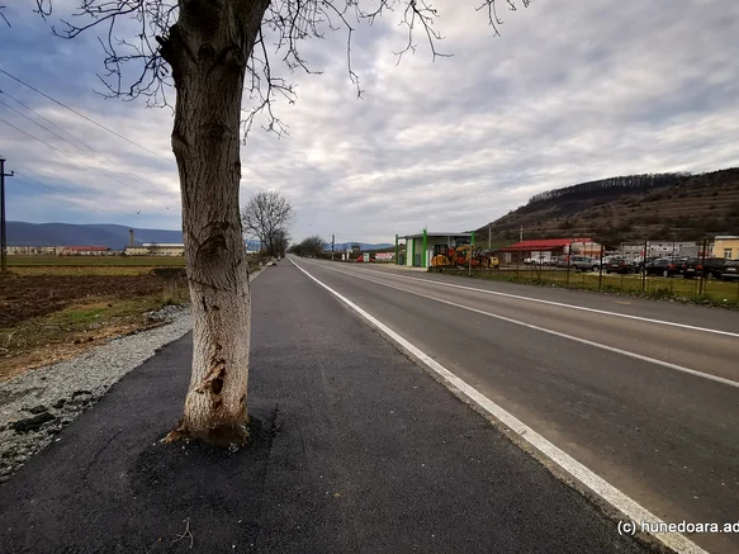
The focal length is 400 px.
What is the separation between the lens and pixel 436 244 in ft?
161

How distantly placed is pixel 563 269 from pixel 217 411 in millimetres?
46492

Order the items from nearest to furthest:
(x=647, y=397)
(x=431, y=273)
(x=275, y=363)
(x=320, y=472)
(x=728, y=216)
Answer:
(x=320, y=472) < (x=647, y=397) < (x=275, y=363) < (x=431, y=273) < (x=728, y=216)

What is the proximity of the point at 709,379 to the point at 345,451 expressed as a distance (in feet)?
16.2

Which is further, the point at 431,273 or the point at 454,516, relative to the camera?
the point at 431,273

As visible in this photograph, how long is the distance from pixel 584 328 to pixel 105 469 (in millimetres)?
8577

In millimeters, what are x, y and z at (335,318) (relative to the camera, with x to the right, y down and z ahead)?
(-854, 1067, 10125)

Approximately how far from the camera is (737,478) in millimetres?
2758

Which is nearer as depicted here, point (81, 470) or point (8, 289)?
point (81, 470)

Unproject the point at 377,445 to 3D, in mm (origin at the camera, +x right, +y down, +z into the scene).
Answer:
(65, 1368, 3229)

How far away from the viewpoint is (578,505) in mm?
2428

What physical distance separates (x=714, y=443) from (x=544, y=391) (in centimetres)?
158

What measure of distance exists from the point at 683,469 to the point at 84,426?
4881 millimetres

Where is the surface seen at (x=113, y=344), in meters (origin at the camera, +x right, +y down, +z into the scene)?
(-4.46, 1.18, 7.10)

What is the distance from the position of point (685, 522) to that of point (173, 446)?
11.3ft

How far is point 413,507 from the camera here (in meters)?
2.41

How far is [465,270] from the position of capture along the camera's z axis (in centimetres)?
3540

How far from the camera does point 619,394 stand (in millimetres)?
4470

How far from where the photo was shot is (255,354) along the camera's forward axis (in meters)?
6.26

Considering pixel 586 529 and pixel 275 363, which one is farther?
pixel 275 363

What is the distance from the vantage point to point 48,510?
2415mm

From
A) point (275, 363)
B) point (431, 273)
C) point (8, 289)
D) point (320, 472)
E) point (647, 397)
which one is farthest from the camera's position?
point (431, 273)

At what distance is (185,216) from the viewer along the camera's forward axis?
117 inches
